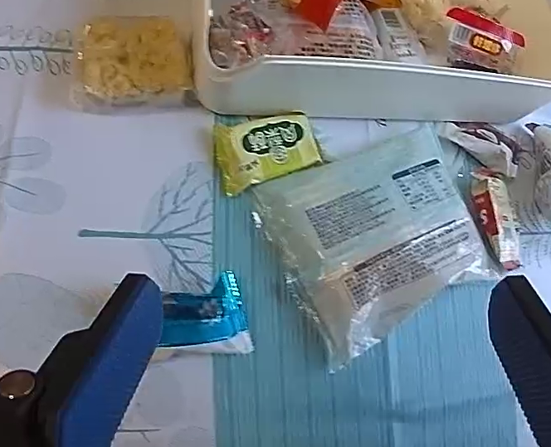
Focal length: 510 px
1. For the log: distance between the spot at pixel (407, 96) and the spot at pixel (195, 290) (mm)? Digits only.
195
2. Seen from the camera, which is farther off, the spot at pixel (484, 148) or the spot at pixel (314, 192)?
spot at pixel (484, 148)
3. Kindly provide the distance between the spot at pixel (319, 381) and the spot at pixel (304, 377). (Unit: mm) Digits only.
11
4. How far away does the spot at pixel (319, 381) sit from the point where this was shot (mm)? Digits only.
322
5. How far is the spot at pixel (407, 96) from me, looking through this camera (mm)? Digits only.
343
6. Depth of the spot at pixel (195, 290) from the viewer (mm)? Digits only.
315
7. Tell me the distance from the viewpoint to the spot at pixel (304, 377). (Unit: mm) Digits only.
320
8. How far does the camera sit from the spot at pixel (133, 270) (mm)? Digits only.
308
